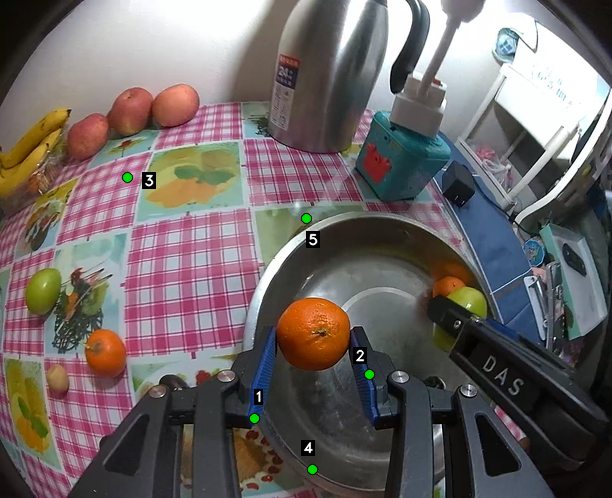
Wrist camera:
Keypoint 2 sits 8 cm from the camera.
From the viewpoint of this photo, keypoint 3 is 20 cm away.
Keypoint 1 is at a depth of 7 cm.
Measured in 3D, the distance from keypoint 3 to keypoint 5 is 22 cm.
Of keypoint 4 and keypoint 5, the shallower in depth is keypoint 4.
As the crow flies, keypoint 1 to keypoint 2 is 5 cm.
